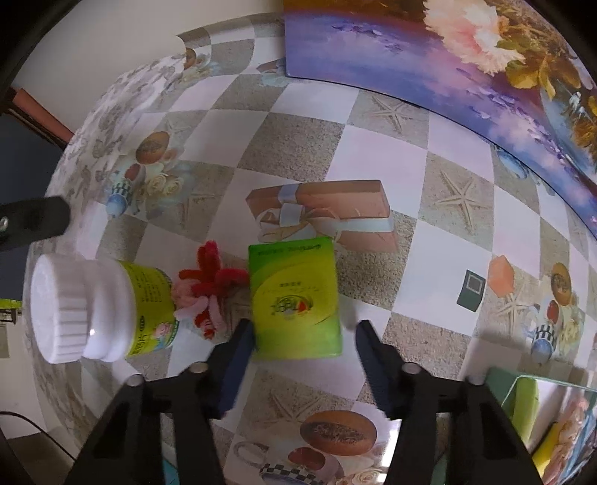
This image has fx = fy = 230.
- Which is nearer to the camera, would you say: the green tissue pack located at <294, 298> or the surface at <291, 140>?
= green tissue pack located at <294, 298>
- Which is nearer to the camera, would you say: the surface at <426, 139> or the surface at <349, 446>?
= surface at <349, 446>
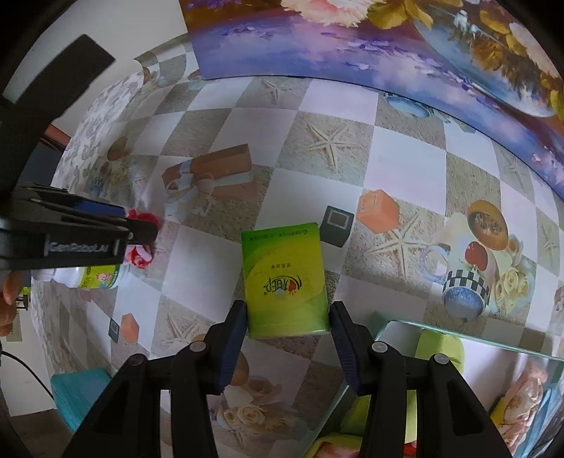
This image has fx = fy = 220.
- Which is nearer to the camera, would you say: the table located at <405, 155> or the green plastic-wrapped tissue pack located at <283, 278>?
= green plastic-wrapped tissue pack
- Which is nearer to the camera, would you say: the surface at <151, 273> or the surface at <244, 311>?
= surface at <244, 311>
